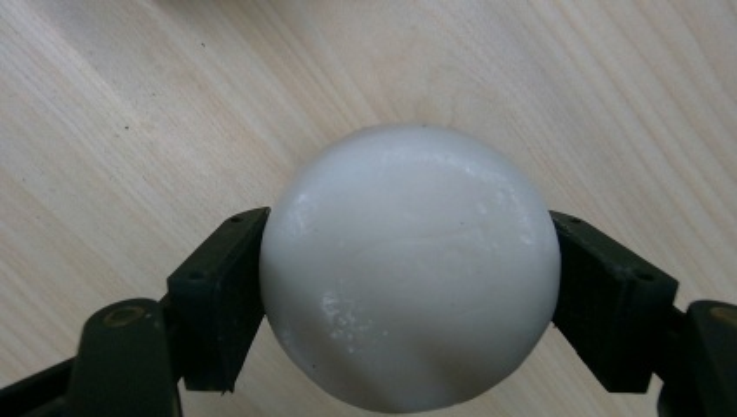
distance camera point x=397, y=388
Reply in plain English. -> Somewhere near 7.8 cm.
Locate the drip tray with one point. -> I can't spot any drip tray.
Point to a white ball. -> x=409, y=264
